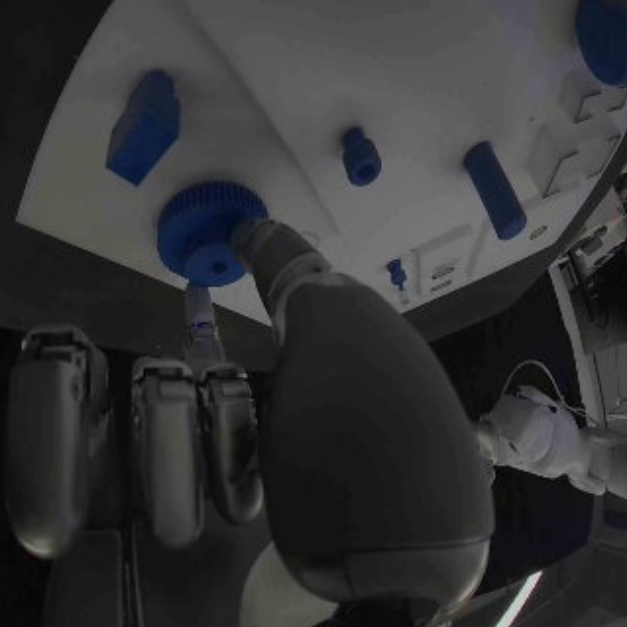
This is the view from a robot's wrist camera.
distance from camera to the spot at (x=99, y=191) - 3.5in
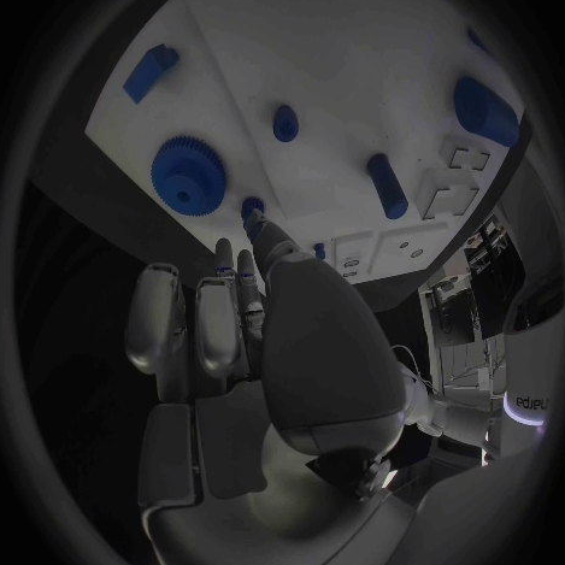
distance from camera to the spot at (x=269, y=122) - 3.1in
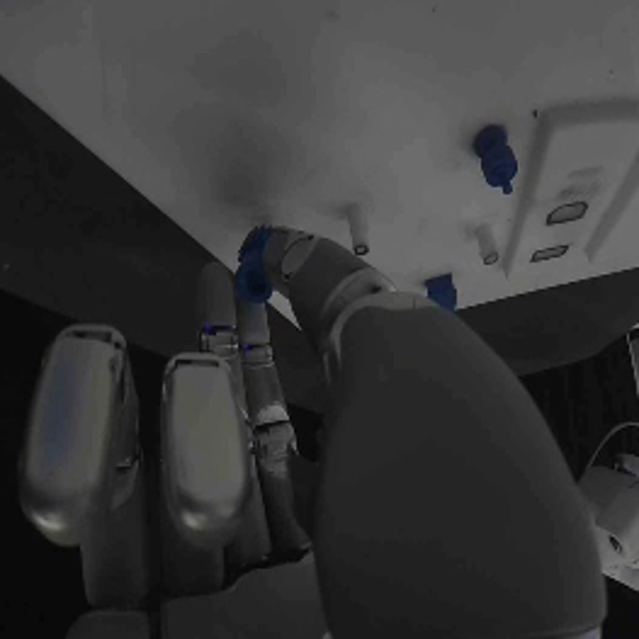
distance from camera to the spot at (x=236, y=181) - 5.1in
